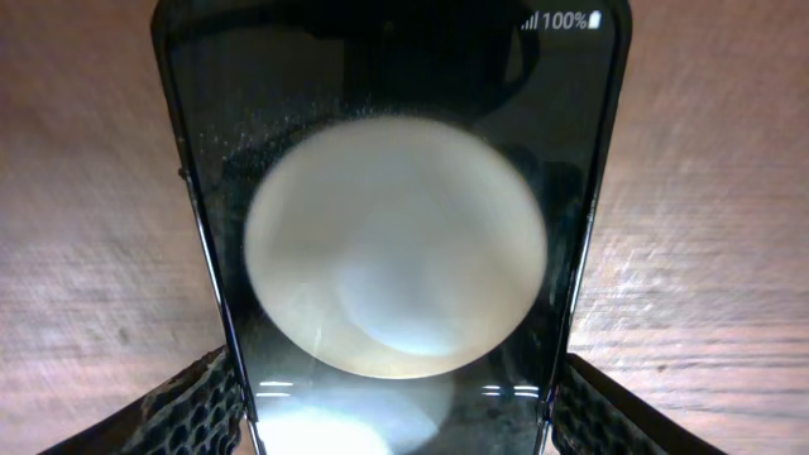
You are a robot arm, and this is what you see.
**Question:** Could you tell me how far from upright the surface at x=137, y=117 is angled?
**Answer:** 90 degrees

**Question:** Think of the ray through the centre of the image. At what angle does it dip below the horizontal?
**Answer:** 64 degrees

